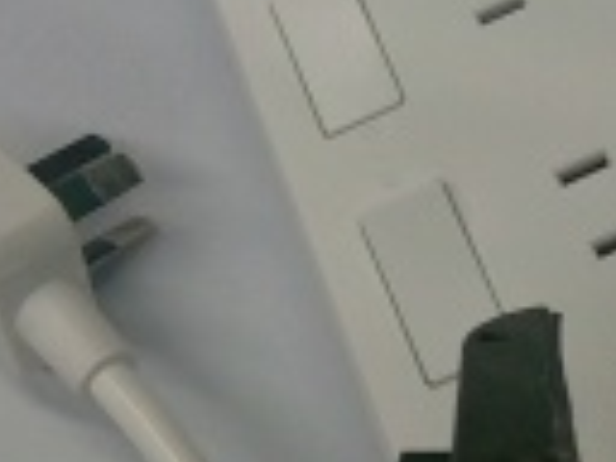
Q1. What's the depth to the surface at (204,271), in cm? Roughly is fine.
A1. Around 19cm

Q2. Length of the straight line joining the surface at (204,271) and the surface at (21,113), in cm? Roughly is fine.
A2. Around 5cm

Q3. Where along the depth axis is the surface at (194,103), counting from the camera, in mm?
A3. Around 208mm

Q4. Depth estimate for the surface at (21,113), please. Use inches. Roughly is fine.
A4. Around 9in

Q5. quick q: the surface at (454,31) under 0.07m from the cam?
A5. Nope

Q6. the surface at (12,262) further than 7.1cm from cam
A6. Yep

